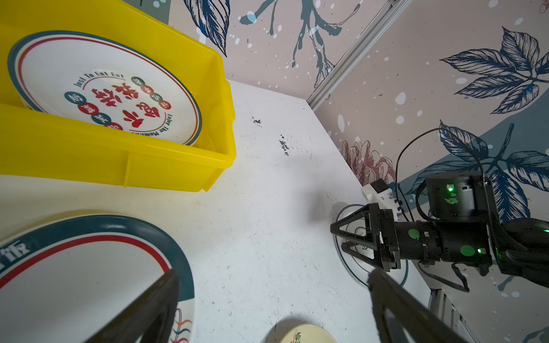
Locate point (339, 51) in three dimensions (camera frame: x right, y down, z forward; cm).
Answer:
(22.9, -37.8, 67.1)

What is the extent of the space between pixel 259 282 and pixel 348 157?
59.1 centimetres

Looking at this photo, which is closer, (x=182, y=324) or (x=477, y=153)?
(x=182, y=324)

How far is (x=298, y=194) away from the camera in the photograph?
43.4cm

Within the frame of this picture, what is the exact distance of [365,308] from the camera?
1.197 feet

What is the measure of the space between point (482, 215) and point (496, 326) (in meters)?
0.516

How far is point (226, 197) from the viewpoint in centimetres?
32.1

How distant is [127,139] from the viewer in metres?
0.181

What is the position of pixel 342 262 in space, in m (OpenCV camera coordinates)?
(0.142, 0.182, 0.397)

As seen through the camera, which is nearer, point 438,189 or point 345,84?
point 438,189

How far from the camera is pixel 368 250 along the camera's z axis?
0.421 meters

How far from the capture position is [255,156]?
42.0 cm

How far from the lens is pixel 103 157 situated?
198mm

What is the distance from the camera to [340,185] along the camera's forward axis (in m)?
0.564

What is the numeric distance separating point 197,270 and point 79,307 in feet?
0.339

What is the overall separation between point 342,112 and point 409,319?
0.752 metres

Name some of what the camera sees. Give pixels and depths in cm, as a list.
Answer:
- lettered plate (75, 267): 17.8 cm

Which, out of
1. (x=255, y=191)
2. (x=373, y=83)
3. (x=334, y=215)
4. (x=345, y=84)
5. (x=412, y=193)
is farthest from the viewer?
(x=345, y=84)
